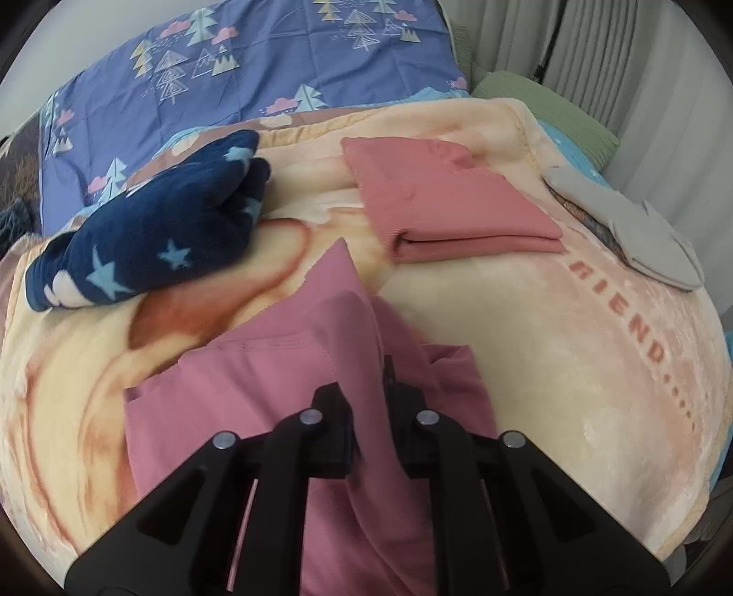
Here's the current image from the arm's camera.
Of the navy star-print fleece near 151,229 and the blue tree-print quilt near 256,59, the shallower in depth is the navy star-print fleece.
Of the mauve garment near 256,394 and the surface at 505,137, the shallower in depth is the mauve garment near 256,394.
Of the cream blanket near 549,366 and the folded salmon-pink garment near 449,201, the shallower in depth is the cream blanket.
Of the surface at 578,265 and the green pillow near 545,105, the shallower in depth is the surface at 578,265.
